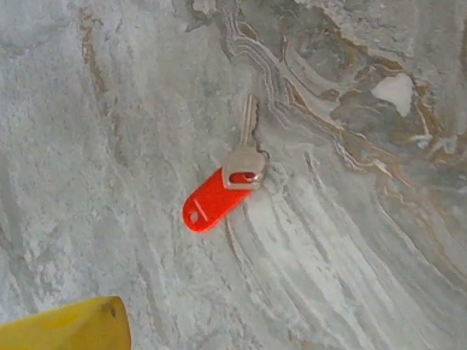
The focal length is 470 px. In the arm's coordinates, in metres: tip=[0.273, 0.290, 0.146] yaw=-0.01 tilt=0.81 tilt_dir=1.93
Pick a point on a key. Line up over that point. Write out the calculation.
Key: at (220, 193)
Going straight down, the gripper lands at: (404, 295)
Gap right in the picture: about -0.091 m
Gap up in the picture: about 0.052 m
Picture right, in the arm's axes = (cos(yaw), sin(yaw)) = (cos(-0.01), sin(-0.01)) = (1.000, -0.010)
Picture up, in the arm's axes = (-sin(yaw), cos(yaw)) = (0.010, 1.000)
Move = gap right * picture right + gap up * picture up = -0.091 * (1.000, -0.010) + 0.052 * (0.010, 1.000) = (-0.090, 0.053) m
Goal = tip + move = (0.273, 0.290) + (-0.090, 0.053) = (0.183, 0.343) m
Distance to move = sqrt((-0.090)^2 + 0.053^2) = 0.104 m
Lined up to begin with (within 0.02 m)? 0.104 >= 0.02, so no
